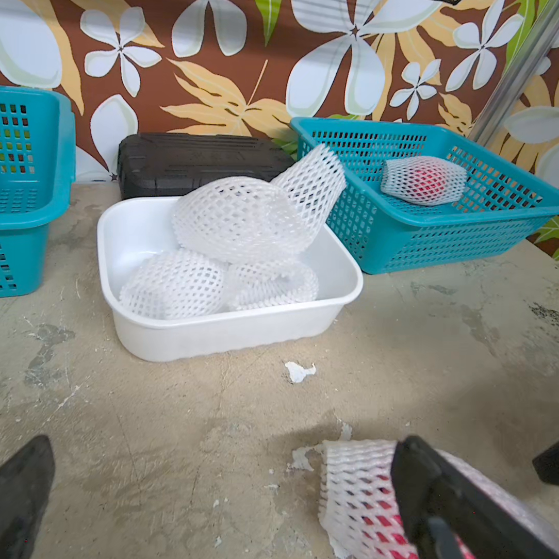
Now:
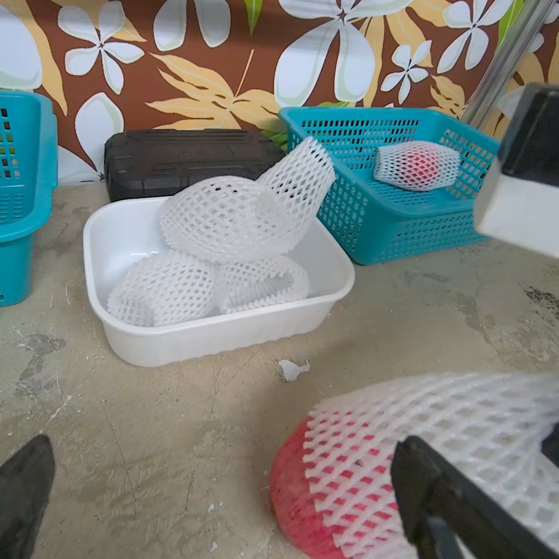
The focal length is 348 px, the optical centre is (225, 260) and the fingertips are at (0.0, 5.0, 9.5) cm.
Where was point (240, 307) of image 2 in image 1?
[250, 305]
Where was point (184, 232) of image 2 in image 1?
[197, 230]
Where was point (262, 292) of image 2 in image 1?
[273, 292]
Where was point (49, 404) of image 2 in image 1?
[57, 393]
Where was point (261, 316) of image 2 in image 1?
[270, 316]
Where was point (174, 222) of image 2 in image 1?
[187, 220]
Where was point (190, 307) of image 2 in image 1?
[200, 304]
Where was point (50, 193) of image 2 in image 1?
[68, 185]
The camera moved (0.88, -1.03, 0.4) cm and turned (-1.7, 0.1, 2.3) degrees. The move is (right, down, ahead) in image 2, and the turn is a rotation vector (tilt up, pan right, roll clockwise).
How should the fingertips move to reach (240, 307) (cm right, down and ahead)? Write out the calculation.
Match in image 1: (250, 305)
Lens distortion: small
With the camera's turn undone = (250, 305) rotated by (1.7, -0.1, -2.3) degrees = (251, 294)
Disparity in y = 294 − 307 = -13 px
Pixels from centre = 294 − 260 = 34 px
Depth = (focal length × move down − pixels from centre × move ahead) ÷ disparity = (348 × (-1.03) − 34 × 0.4) ÷ (-13) = (-358.44 − 13.6) ÷ (-13) = -372.04 ÷ (-13) = 28.6 cm
Right of the camera ≈ 1.2 cm
Down from the camera ≈ 3.6 cm
Offset = (right, down, depth) − fingertips = (1.2, 3.6, 28.6) − (0.0, 5.0, 9.5) = (1.2, -1.4, 19.1) cm
If I closed now, would that point be between the fingertips? no
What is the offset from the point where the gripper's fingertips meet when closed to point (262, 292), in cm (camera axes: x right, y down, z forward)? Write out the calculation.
Match in image 1: (273, 292)
Lens distortion: small
With the camera's turn undone = (273, 292) rotated by (1.7, -0.1, -2.3) degrees = (273, 280)
Disparity in y = 280 − 292 = -12 px
Pixels from centre = 280 − 260 = 20 px
Depth = (focal length × move down − pixels from centre × move ahead) ÷ disparity = (348 × (-1.03) − 20 × 0.4) ÷ (-12) = (-358.44 − 8) ÷ (-12) = -366.44 ÷ (-12) = 30.5 cm
Right of the camera ≈ 3.2 cm
Down from the camera ≈ 2.6 cm
Offset = (right, down, depth) − fingertips = (3.2, 2.6, 30.5) − (0.0, 5.0, 9.5) = (3.2, -2.4, 21.0) cm
If I closed now, would that point be between the fingertips? no
